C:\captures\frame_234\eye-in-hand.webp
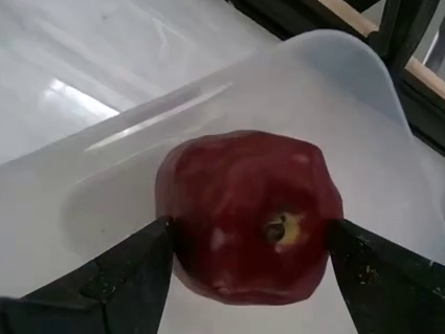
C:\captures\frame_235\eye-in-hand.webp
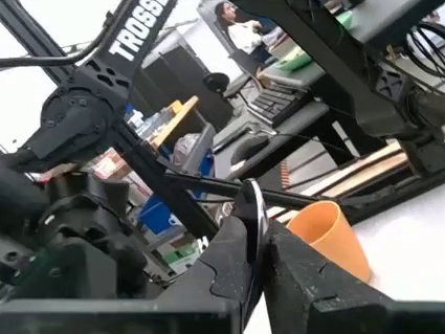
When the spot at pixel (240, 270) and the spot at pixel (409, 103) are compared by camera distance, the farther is the spot at pixel (409, 103).
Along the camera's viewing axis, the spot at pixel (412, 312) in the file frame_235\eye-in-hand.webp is 3.8 centimeters out.
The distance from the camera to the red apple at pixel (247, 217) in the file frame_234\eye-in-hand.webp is 9.7 centimeters.
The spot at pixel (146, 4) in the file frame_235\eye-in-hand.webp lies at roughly 30.7 centimeters from the camera.
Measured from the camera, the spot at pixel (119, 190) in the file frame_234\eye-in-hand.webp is 17.5 centimeters away.
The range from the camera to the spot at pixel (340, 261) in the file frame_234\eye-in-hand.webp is 9.7 centimeters.
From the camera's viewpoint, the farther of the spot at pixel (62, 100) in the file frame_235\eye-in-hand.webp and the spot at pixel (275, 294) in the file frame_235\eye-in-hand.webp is the spot at pixel (62, 100) in the file frame_235\eye-in-hand.webp.
